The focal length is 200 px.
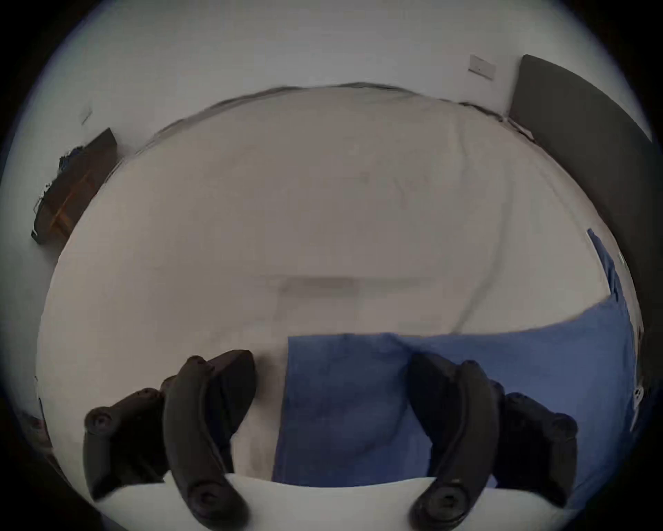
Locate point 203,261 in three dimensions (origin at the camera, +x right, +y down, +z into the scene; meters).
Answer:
(-0.095, -0.004, 0.126)

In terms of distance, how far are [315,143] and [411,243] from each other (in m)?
0.184

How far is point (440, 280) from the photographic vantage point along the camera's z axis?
0.366 feet

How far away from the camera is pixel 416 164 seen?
188mm

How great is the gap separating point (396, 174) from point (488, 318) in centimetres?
15.2

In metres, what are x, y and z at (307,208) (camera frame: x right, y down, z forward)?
(-0.019, -0.045, 0.149)

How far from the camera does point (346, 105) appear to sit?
0.347m

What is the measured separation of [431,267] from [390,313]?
4.3 cm

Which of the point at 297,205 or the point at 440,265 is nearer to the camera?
the point at 440,265

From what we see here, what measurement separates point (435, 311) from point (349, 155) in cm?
18.2

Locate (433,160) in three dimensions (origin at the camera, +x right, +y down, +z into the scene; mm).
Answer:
(123, -128, 196)

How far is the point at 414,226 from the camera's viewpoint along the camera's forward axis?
13.6cm

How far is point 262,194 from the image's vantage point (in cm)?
16.3

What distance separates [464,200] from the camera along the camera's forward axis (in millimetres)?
155

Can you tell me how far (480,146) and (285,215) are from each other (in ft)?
1.239

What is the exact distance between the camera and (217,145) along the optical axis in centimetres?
26.0

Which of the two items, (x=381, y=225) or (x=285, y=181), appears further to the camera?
(x=285, y=181)

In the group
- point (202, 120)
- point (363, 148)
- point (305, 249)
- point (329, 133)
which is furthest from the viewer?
point (202, 120)

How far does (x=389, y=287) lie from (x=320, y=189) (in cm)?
10.4

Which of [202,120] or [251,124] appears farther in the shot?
[202,120]

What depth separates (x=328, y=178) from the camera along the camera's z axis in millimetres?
172

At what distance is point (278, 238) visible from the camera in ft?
0.438

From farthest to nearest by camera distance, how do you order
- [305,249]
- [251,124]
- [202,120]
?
[202,120]
[251,124]
[305,249]
